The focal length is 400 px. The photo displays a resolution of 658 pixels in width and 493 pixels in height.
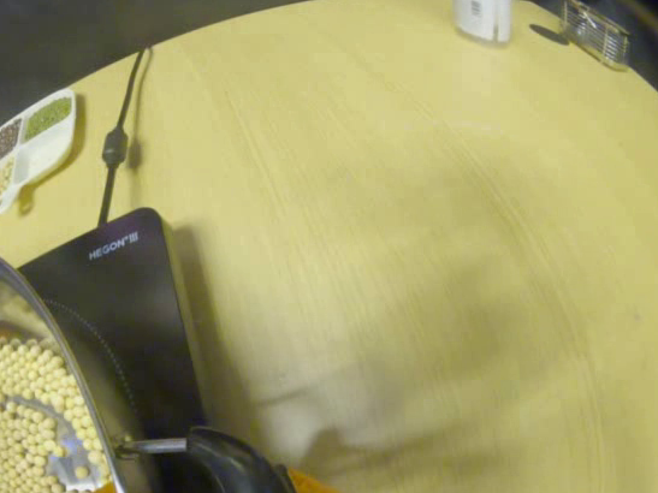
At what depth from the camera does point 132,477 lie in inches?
3.20

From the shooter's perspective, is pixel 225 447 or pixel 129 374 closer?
pixel 225 447

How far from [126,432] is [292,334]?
0.392 ft

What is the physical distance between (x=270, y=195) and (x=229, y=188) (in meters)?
0.031

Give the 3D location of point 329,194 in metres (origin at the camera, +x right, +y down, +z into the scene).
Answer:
(0.001, -0.038, 0.251)

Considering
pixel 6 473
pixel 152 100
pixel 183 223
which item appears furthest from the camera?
pixel 152 100

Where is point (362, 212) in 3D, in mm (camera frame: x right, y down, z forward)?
(22, -25, 242)

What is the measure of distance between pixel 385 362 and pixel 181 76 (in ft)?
1.151

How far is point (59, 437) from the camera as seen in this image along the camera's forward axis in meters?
0.140

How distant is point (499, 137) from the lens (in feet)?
0.876

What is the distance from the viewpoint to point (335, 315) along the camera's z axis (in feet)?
0.694

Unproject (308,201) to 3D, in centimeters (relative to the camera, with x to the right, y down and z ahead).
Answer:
(-1.2, -3.3, 25.0)

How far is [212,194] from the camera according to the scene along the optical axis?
0.260 metres

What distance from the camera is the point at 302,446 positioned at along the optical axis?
0.177 metres

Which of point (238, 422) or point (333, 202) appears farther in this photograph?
point (333, 202)

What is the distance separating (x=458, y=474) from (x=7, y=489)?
0.860ft

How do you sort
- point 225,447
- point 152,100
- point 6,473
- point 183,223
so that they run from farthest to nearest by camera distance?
point 152,100, point 183,223, point 6,473, point 225,447

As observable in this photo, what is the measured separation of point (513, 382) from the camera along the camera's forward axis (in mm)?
185

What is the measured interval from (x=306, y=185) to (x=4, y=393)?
245mm

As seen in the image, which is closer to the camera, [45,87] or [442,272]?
[442,272]

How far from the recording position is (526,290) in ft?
0.690

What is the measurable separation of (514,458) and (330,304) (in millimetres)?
146

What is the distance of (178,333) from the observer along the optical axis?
0.161 metres
